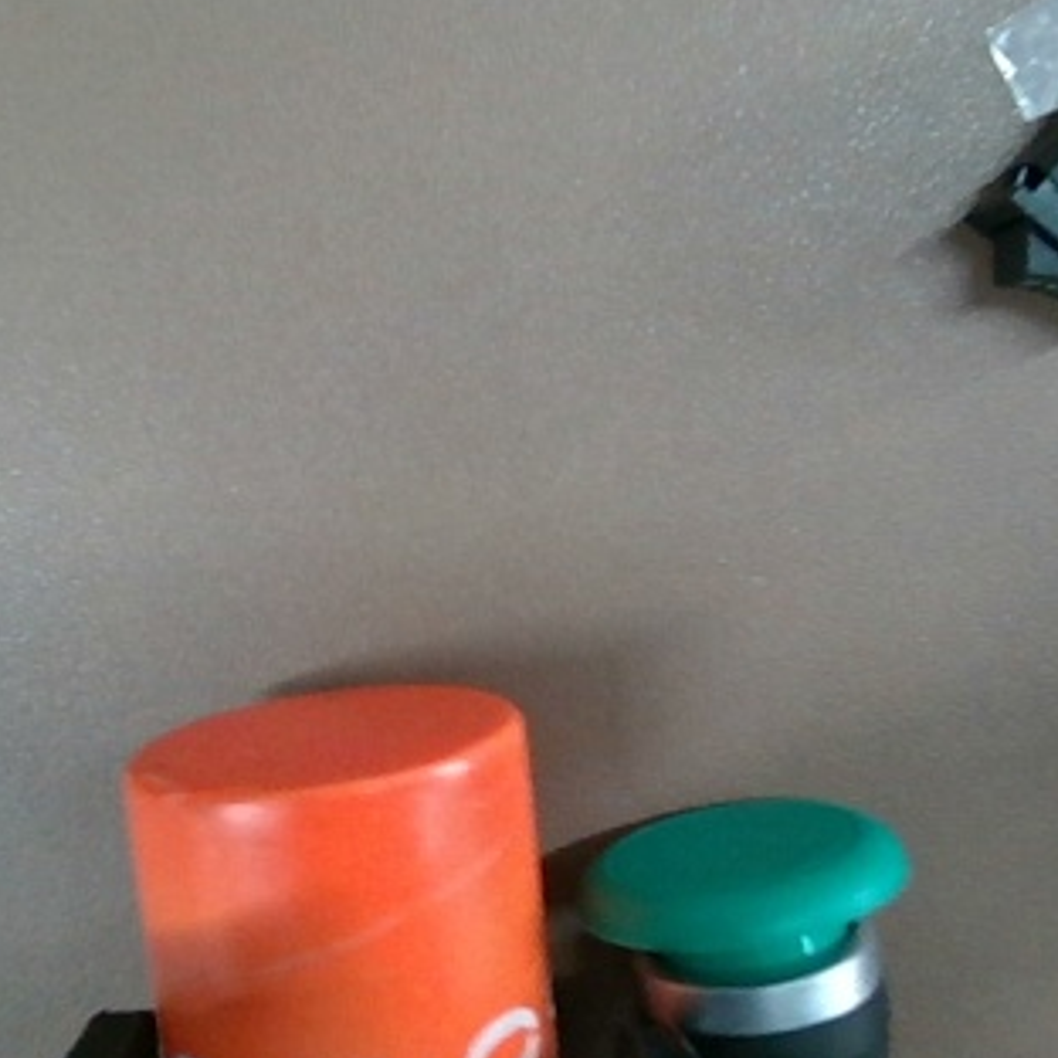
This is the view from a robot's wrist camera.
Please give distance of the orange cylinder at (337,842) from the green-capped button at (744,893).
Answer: 5.0 centimetres.
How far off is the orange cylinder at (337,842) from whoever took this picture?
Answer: 13.1 centimetres.
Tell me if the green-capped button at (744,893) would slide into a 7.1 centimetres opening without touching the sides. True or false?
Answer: True.
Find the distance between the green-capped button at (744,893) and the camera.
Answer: 15.1 centimetres.
